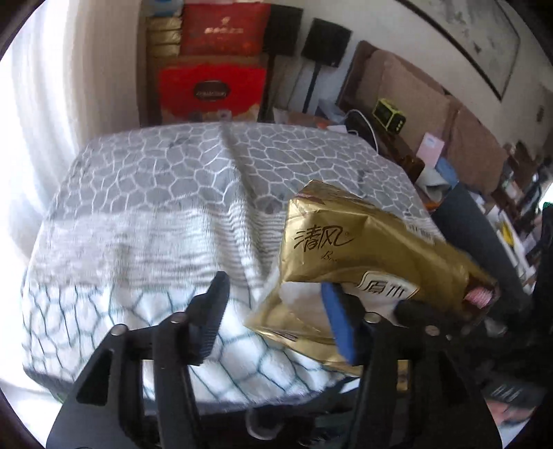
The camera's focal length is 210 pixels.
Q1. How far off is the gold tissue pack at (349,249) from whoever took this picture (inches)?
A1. Approx. 4.1in.

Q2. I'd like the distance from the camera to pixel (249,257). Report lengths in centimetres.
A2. Approx. 18.7cm.

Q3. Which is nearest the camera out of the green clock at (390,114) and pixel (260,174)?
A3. Pixel (260,174).

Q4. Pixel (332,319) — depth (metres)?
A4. Approx. 0.090m.

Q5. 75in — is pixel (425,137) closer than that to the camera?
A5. Yes.

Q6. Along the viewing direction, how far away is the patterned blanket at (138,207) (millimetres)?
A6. Approx. 203mm.

